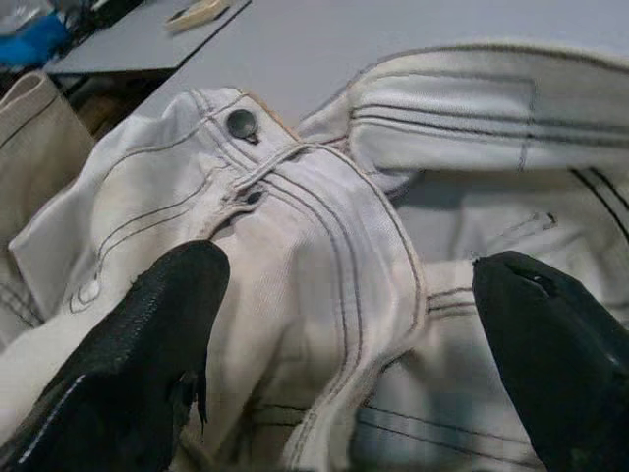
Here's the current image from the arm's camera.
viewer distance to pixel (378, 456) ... 11.7 centimetres
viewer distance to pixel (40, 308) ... 17.4 centimetres
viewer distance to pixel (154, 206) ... 16.7 centimetres
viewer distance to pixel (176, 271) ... 7.8 centimetres
